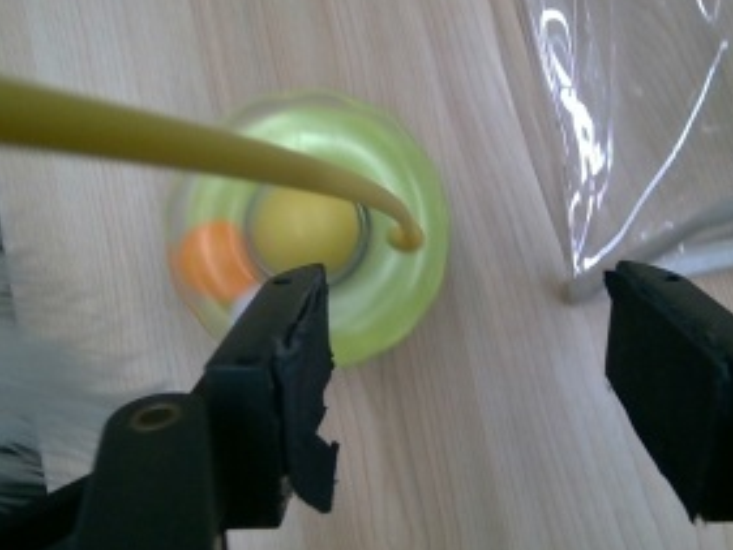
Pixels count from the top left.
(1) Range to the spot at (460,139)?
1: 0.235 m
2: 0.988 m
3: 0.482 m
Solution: 1
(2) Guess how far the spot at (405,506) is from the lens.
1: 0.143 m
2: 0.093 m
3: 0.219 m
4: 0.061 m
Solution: 3
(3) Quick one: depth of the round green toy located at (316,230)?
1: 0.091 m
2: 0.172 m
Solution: 2
